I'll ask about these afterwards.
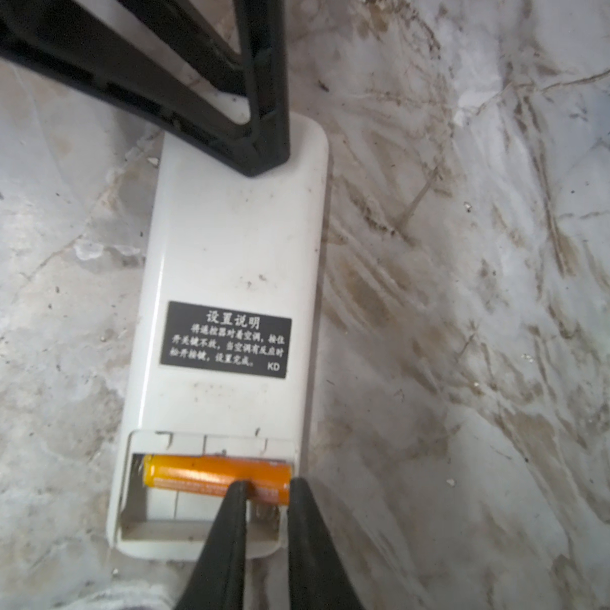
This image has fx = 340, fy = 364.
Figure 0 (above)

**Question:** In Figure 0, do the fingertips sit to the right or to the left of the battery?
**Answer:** right

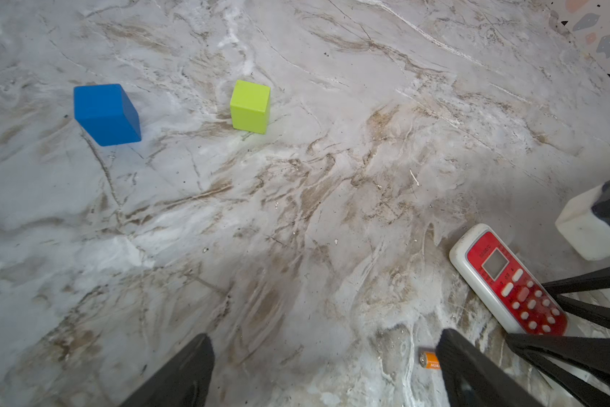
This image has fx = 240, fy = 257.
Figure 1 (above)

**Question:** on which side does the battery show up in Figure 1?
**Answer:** right

